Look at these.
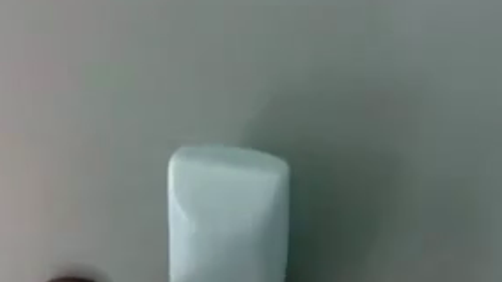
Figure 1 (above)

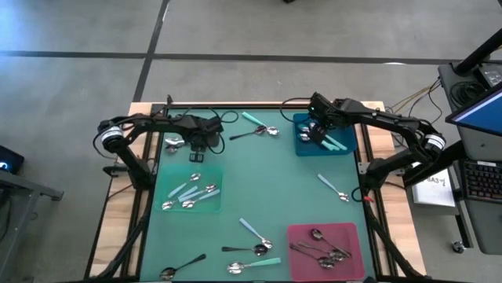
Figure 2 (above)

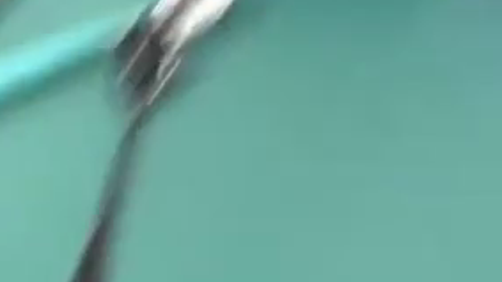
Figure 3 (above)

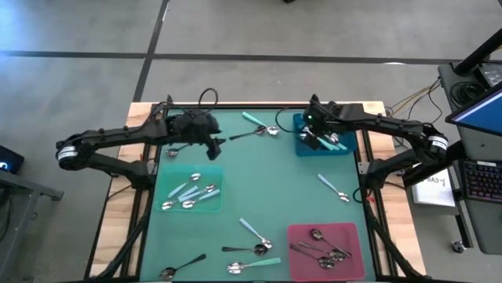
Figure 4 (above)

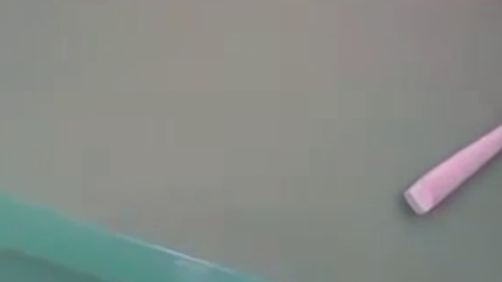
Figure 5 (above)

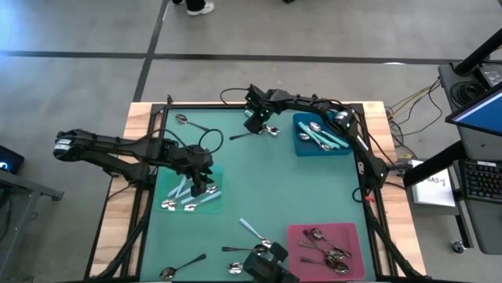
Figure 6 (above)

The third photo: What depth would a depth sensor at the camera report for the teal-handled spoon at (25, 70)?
314 millimetres
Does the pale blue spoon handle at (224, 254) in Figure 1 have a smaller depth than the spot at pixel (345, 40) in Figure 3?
Yes
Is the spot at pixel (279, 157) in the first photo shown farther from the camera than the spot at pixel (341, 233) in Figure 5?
No
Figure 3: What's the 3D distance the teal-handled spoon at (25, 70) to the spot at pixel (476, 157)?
251 millimetres
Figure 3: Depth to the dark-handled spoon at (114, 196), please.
293 millimetres
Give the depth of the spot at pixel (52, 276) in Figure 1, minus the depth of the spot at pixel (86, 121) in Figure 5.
-151 millimetres
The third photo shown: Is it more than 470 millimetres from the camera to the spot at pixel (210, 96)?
No
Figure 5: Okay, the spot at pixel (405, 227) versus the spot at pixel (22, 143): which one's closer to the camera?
The spot at pixel (22, 143)
